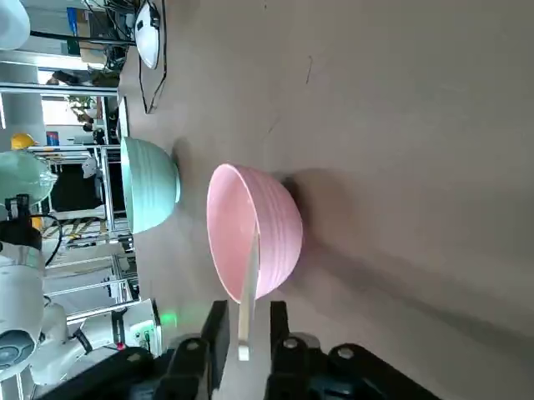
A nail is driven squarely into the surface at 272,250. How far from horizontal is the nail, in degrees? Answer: 17
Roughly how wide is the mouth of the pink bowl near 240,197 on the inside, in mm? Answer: 113
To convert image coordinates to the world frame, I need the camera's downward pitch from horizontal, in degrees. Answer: 28
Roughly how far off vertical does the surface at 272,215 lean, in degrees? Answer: 20
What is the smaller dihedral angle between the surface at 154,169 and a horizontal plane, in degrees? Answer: 65
